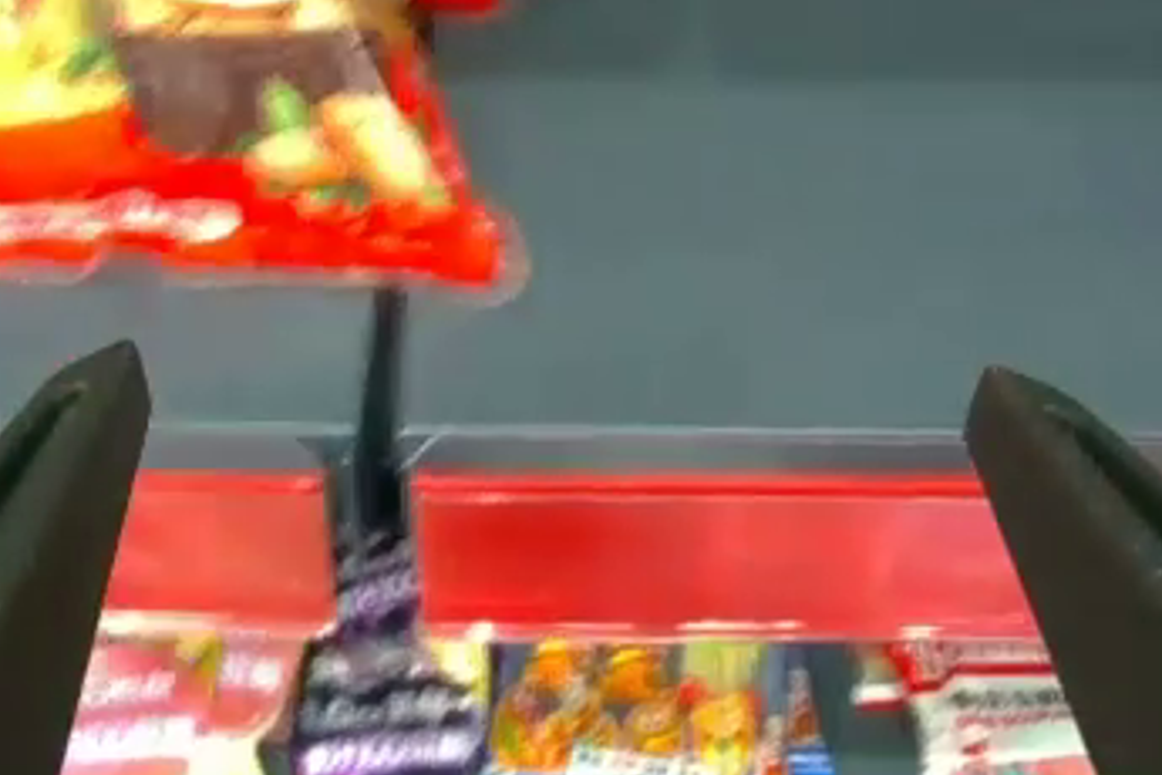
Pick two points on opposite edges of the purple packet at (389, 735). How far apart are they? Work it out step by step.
Actual span ~ 10.8 cm
Edge pixels: (294, 732), (479, 739)
Apparent span = sqrt((479 - 294)**2 + (739 - 732)**2) = 185 px
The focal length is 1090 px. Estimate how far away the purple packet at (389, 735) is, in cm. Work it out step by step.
Depth = focal length * actual span / apparent span = 1090 * 10.8 / 185 = 63.6 cm
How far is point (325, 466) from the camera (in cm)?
23.6
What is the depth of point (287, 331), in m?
0.26
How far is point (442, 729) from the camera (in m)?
0.61
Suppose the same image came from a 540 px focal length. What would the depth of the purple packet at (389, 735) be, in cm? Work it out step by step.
Depth = focal length * actual span / apparent span = 540 * 10.8 / 185 = 31.5 cm
